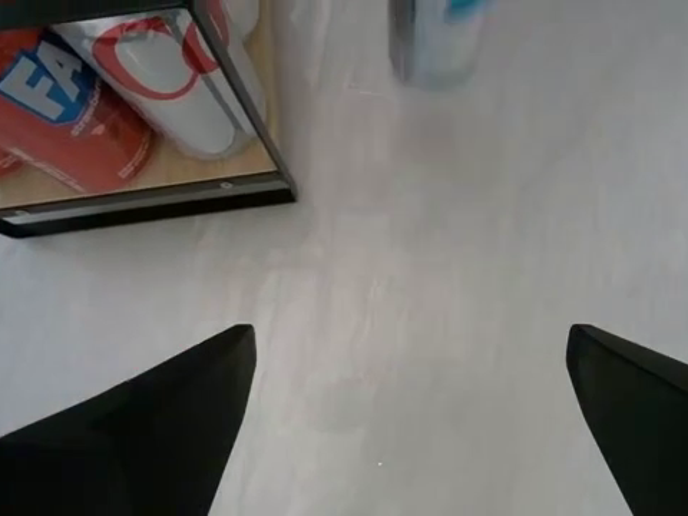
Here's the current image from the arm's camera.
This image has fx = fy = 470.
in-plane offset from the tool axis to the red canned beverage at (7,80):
Left by 0.147 metres, then up by 0.061 metres
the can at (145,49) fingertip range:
0.154 metres
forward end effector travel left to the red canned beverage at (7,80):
0.092 metres
